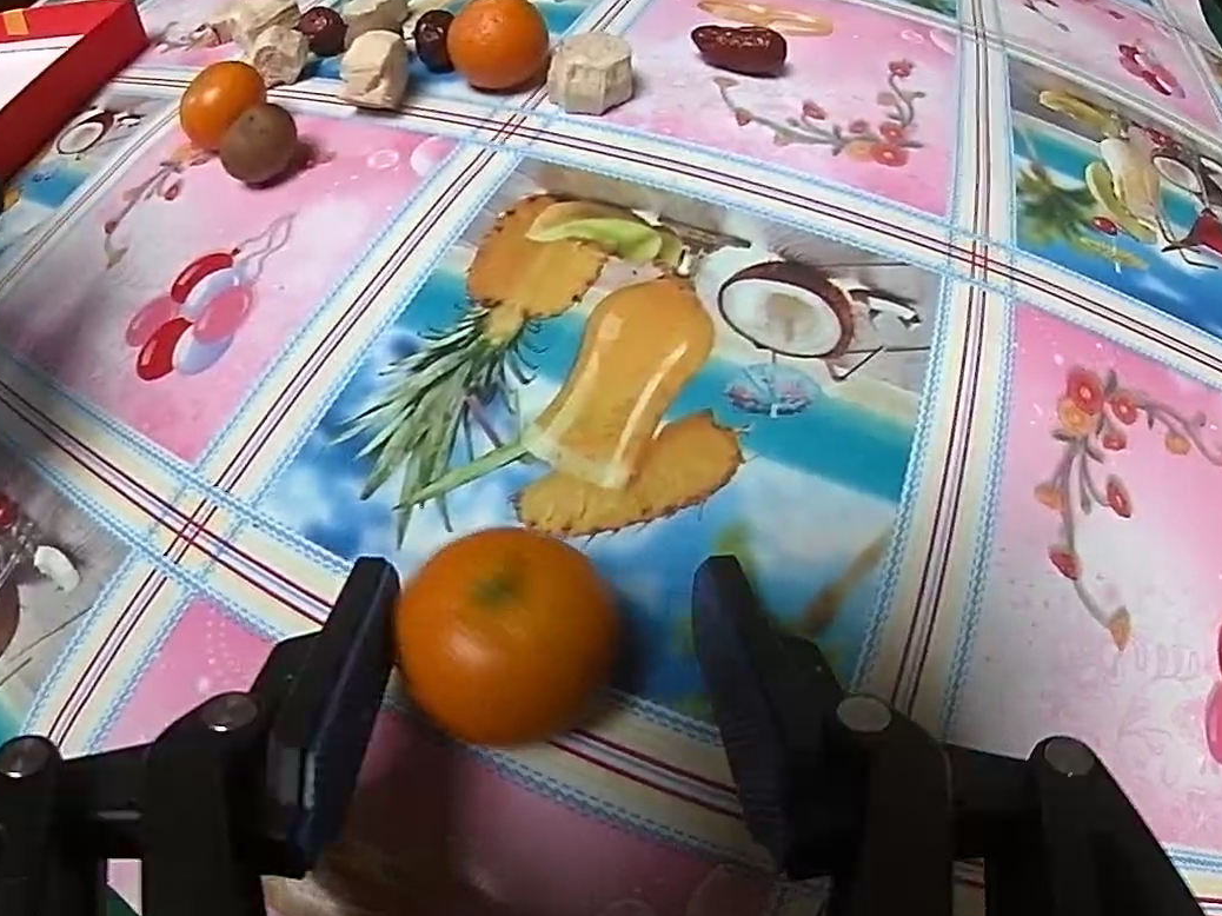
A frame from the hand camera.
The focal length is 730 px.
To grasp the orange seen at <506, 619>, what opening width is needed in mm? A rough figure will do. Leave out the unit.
32
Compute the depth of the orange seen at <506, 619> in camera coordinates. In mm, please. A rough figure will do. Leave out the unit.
94
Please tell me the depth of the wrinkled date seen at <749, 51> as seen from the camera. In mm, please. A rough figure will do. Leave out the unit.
212
